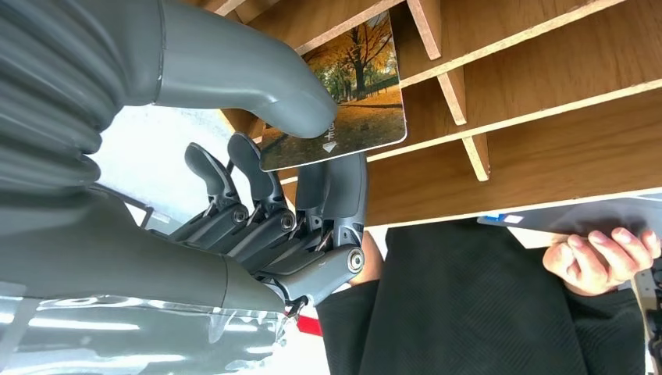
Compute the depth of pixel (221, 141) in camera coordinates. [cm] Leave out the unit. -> 155
